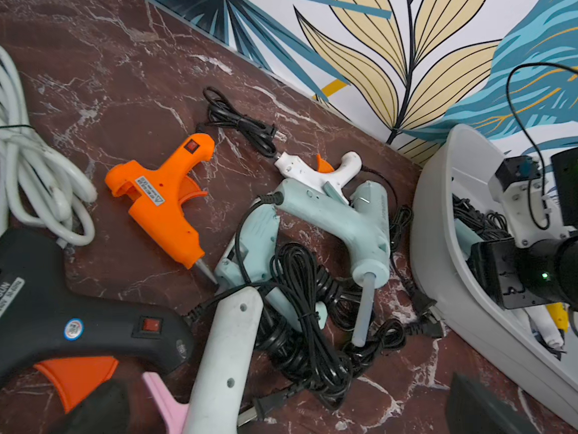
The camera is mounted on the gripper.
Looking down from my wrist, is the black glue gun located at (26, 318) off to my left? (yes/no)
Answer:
yes
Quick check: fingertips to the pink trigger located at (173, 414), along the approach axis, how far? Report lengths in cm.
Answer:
7.7 centimetres
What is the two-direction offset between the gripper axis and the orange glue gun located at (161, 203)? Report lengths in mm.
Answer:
109 millimetres to the left, 45 millimetres down
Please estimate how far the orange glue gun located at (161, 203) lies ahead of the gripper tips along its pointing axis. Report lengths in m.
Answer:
0.195 metres
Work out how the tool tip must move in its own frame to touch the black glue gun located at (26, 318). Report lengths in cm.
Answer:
15.5 centimetres to the left, 6.0 centimetres down, 8.6 centimetres forward
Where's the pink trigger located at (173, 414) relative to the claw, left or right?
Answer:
left
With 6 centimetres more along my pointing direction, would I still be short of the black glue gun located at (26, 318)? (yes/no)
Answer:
yes
